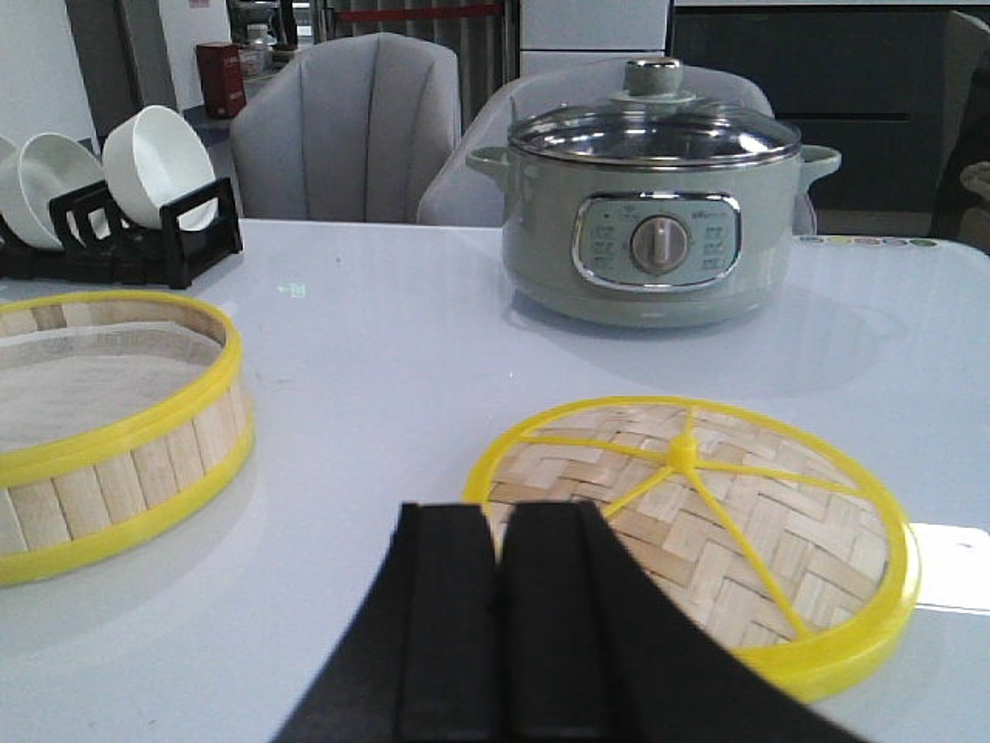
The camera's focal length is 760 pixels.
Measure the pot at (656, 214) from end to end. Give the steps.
Physical size ≈ 24.6 cm
Endpoints: (509, 135), (781, 276)
Apparent size = √((781 − 509)² + (276 − 135)²) = 306 px
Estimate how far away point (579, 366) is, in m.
0.570
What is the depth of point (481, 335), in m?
0.621
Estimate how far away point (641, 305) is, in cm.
57.6
